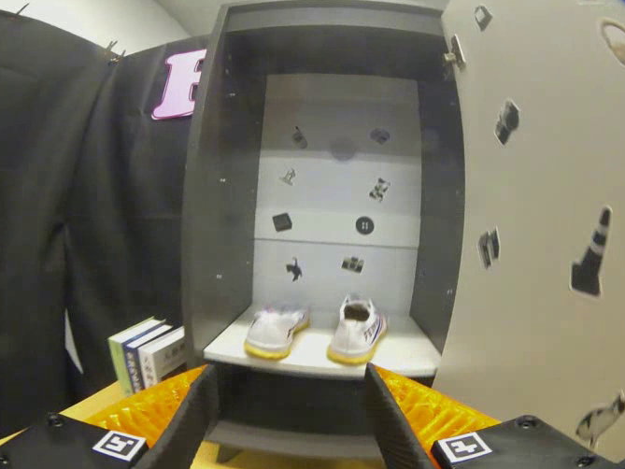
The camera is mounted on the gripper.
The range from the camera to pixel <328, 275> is 62.6 centimetres.
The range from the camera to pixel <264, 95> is 62.6 centimetres.
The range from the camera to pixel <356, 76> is 61.5 centimetres.
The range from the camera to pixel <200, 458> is 40.4 centimetres.
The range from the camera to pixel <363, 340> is 36.0 centimetres.
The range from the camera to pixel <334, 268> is 62.4 centimetres.
